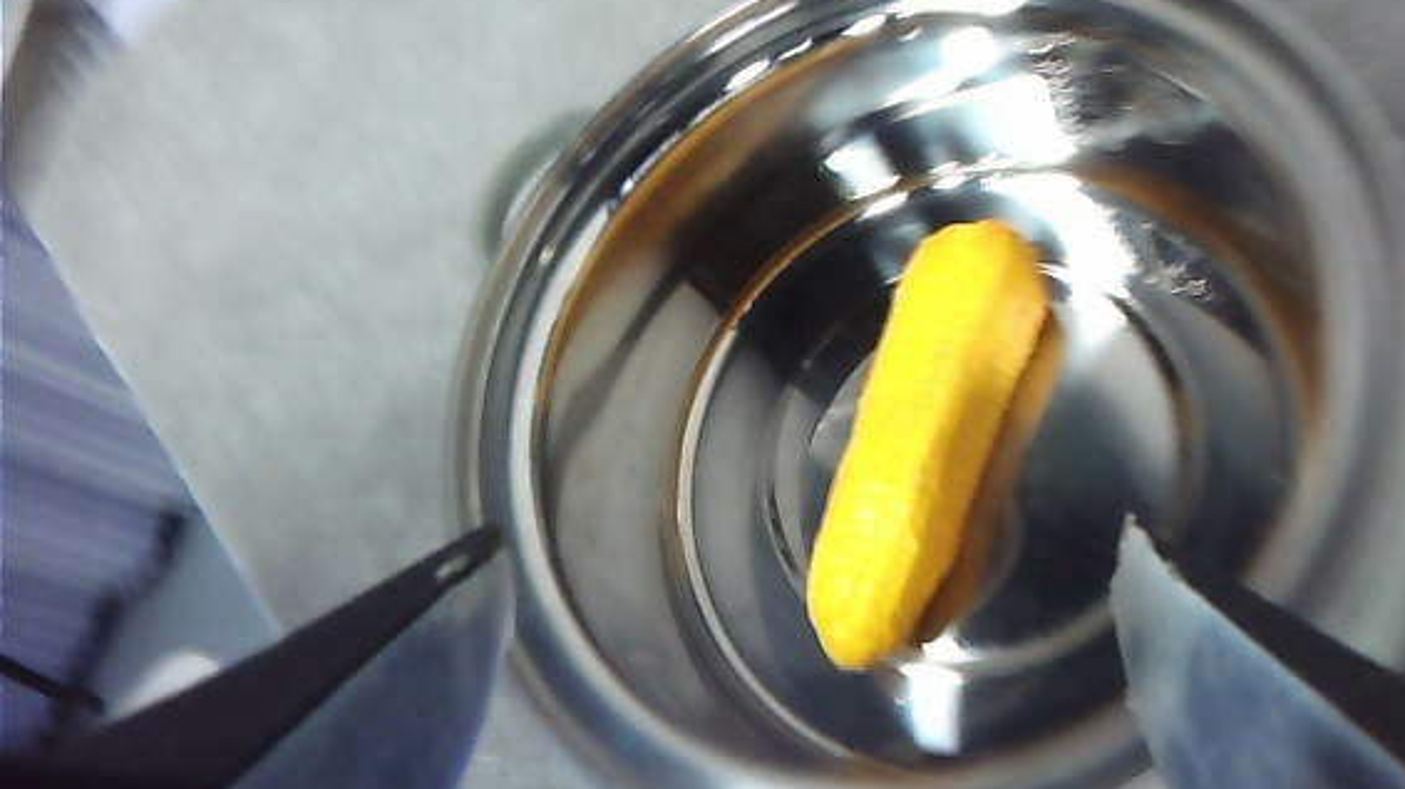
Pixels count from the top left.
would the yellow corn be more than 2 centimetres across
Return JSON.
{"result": true}
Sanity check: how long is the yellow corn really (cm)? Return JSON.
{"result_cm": 13.4}
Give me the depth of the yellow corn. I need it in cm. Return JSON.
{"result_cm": 30.1}
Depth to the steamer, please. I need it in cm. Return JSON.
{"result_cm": 32.6}
